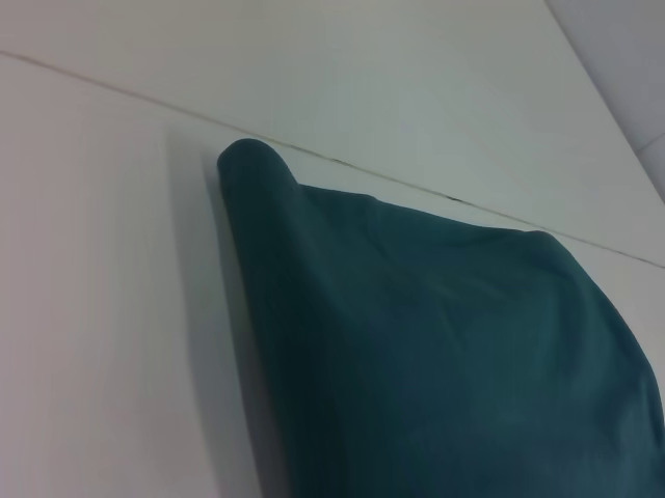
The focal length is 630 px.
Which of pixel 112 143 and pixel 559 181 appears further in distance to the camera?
pixel 559 181

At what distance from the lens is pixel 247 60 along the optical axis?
37.9 cm

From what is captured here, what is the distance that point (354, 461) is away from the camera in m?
0.229

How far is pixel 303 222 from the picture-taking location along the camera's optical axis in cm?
28.8

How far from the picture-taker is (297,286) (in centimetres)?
26.2

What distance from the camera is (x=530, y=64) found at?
0.747m

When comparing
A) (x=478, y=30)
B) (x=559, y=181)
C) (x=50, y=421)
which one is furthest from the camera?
(x=478, y=30)

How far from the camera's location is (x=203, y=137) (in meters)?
0.316

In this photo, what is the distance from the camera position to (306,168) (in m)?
0.357

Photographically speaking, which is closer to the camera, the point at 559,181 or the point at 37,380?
the point at 37,380

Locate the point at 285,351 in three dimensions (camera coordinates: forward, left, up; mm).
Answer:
(253, 16, -39)

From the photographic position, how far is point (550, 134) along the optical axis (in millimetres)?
655

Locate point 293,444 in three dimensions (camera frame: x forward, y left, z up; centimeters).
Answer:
(24.2, 1.2, -7.3)

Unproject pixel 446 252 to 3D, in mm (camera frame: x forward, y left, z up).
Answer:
(394, -75, 0)

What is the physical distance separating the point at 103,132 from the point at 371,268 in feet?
0.492

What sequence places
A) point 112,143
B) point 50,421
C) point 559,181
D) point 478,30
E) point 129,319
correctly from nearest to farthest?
point 50,421
point 129,319
point 112,143
point 559,181
point 478,30

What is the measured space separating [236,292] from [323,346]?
1.97 inches

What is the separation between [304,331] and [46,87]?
5.96 inches

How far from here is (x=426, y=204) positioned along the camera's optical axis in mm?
421

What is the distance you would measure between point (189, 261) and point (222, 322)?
30 mm

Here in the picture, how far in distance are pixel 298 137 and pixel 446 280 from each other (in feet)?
0.393

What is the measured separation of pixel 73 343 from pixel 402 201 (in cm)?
23.9

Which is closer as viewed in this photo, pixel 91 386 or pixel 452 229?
pixel 91 386
